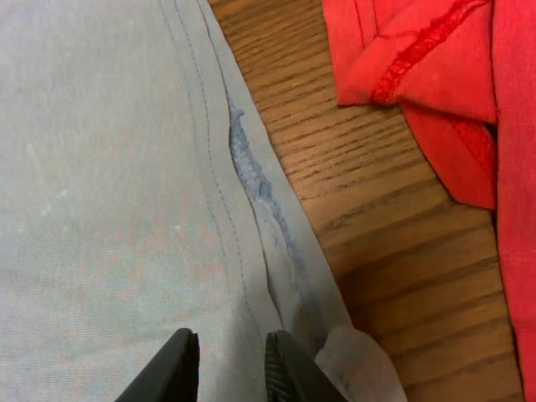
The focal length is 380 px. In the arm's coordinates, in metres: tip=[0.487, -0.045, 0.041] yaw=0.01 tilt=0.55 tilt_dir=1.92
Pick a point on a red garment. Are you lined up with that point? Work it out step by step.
Red garment: at (426, 52)
Spot straight below the gripper: (256, 315)
Gap right in the picture ≈ 0.058 m
Gap up in the picture ≈ 0.089 m
Picture right, in the arm's axes = (cos(yaw), sin(yaw)) = (cos(0.01), sin(0.01)) = (1.000, 0.010)
Picture up, in the arm's axes = (-sin(yaw), cos(yaw)) = (-0.010, 1.000)
Move = gap right × picture right + gap up × picture up = 0.058 × (1.000, 0.010) + 0.089 × (-0.010, 1.000) = (0.057, 0.090) m
Target = tip + move = (0.487, -0.045) + (0.057, 0.090) = (0.544, 0.045) m
Distance to move = √(0.057² + 0.090²) = 0.107 m
Lined up (within 0.02 m)? 0.107 ≥ 0.02, so no
